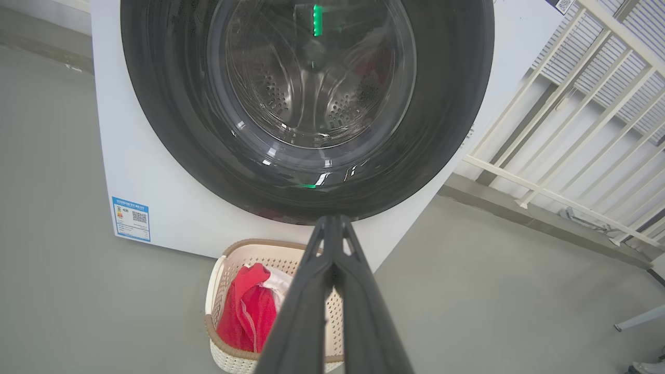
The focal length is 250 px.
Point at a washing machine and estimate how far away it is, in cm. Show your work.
Pixel: (292, 108)
Edges: (101, 134), (481, 134)
Size in pixels = 481 - 101 = 380 px
True size: about 65.2 cm
Distance from the camera = focal length * true size / size in pixels = 250 * 65.2 / 380 = 42.9 cm
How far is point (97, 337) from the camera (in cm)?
39.4
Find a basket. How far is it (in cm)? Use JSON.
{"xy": [276, 253], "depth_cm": 54.3}
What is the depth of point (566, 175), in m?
1.450
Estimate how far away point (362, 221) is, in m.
0.537
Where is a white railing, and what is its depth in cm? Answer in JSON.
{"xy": [546, 187], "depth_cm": 150.4}
